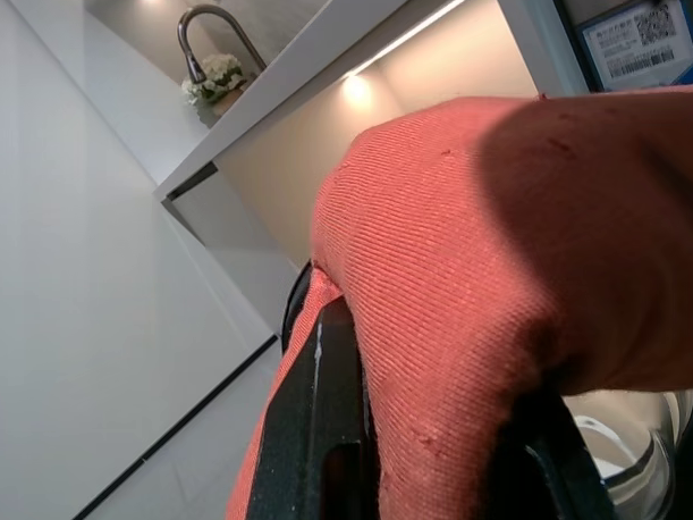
Q: Let me know the depth of point [252, 399]. (in m) Answer in a sentence.
A: The depth is 1.59 m.
Q: i need the depth for point [70, 156]
(in m) Tell me briefly.
A: Roughly 1.47 m.
Q: Give me the depth of point [280, 13]. (in m) Tell me briefly.
A: Estimated at 1.23 m.
Q: Which is farther away in this picture, point [36, 509] or point [645, 49]? Answer in a sentence.
A: The more distant is point [36, 509].
Q: If I drew a straight line from point [36, 509] to point [252, 399], how long would it be in m? Tell me briefly.
A: About 0.81 m apart.
Q: Could you estimate how far point [627, 468] is from the camera in m? Answer in a sentence.
A: It's 0.31 m away.
Q: Less than 0.1 m from the camera: is that where point [650, 498] is? (Y/N)
A: N
